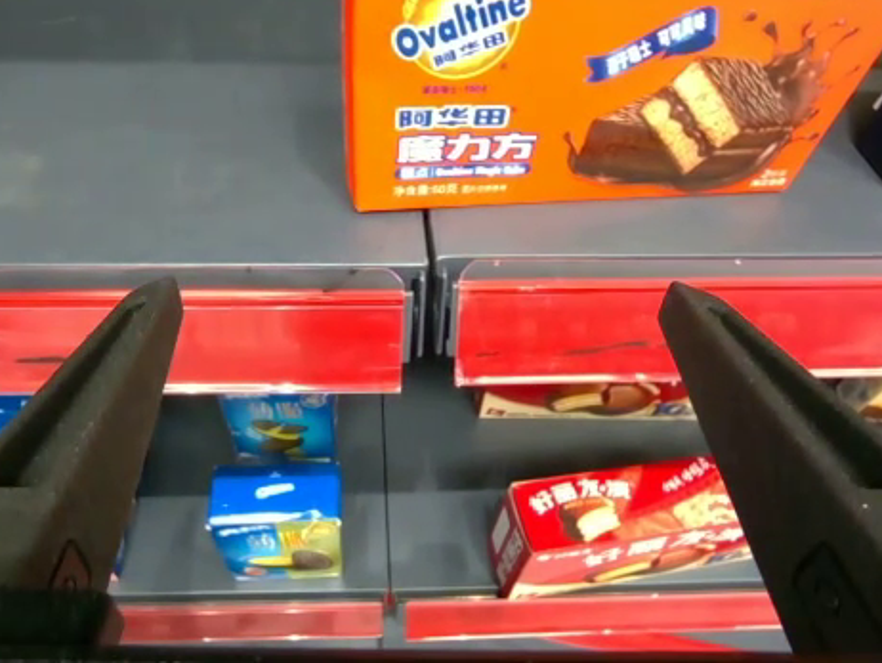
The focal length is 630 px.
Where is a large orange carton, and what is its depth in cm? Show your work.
Location: (594, 90)
Endpoints: (346, 93), (850, 93)
Apparent size = 850 - 346 = 504 px
True size: about 17.5 cm
Distance from the camera = focal length * true size / apparent size = 630 * 17.5 / 504 = 21.9 cm
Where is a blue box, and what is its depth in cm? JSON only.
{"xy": [273, 520], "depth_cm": 44.8}
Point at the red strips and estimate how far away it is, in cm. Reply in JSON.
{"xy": [251, 339], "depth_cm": 22.4}
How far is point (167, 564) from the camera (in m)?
0.544
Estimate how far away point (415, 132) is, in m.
0.213
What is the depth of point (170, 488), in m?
0.589
